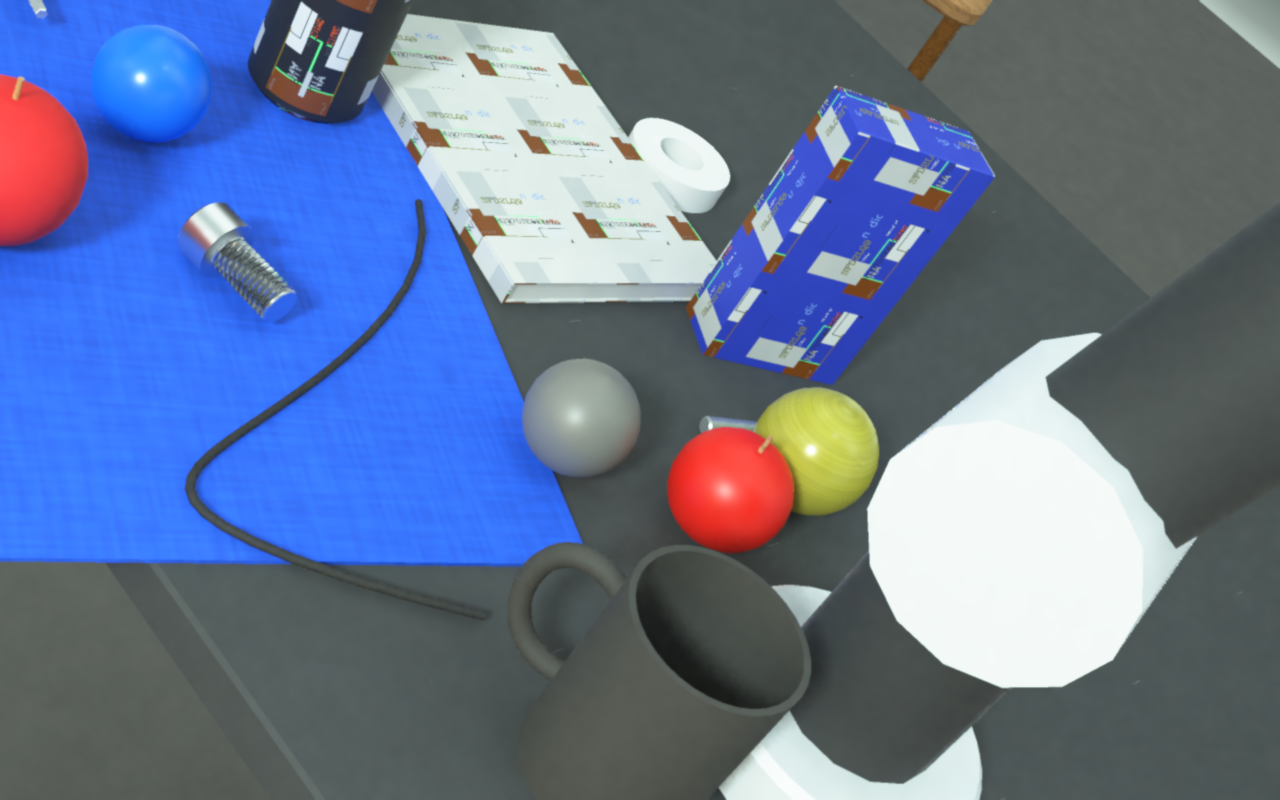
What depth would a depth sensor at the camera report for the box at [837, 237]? The depth is 86 centimeters.
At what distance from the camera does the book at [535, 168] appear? 92 centimeters or so.
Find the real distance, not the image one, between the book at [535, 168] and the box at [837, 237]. 19 centimeters
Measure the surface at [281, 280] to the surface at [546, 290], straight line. approx 17 centimeters
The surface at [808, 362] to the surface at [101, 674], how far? roughly 78 centimeters
